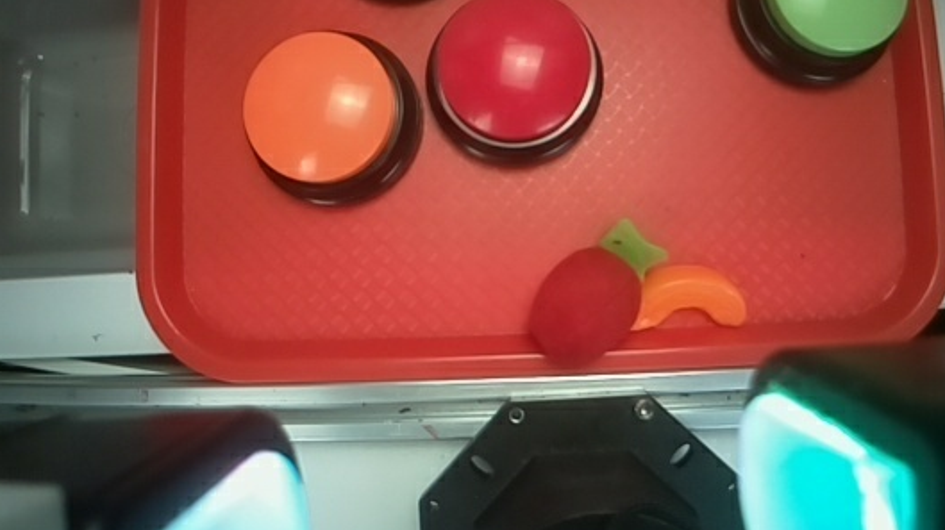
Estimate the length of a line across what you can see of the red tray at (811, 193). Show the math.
Physical size ≈ 40.8 cm
Edges: (141, 99), (937, 69)
Size in pixels = √((937 − 141)² + (99 − 69)²) = 797 px
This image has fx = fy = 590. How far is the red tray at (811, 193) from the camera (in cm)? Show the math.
Distance from the camera = focal length × physical size / size in pixels = 590 × 40.8 / 797 = 30.2 cm
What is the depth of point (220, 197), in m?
0.296
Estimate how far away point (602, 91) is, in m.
0.301
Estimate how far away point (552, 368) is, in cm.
28.0
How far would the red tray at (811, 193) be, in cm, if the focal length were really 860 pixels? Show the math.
Distance from the camera = focal length × physical size / size in pixels = 860 × 40.8 / 797 = 44.0 cm
